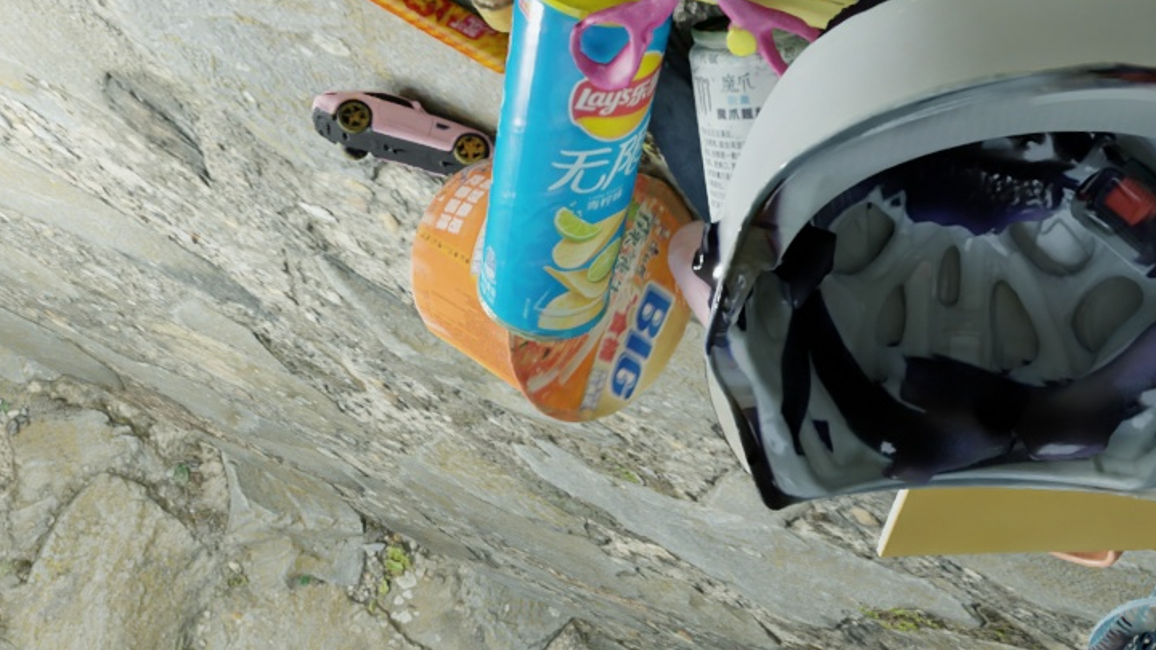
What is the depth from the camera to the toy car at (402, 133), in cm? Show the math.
Edges: (312, 114), (491, 148)
Physical size across the view ≈ 11.3 cm
Apparent size = sqrt((491 - 312)^2 + (148 - 114)^2) = 182 px
Focal length ≈ 1470 px
Distance = focal length * physical size / apparent size = 1470 * 11.3 / 182 = 91.3 cm
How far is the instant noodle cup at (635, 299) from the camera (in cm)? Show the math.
Edges: (414, 304), (688, 306)
Physical size across the view ≈ 16.2 cm
Apparent size = sqrt((688 - 414)^2 + (306 - 304)^2) = 274 px
Distance = focal length * physical size / apparent size = 1470 * 16.2 / 274 = 86.9 cm
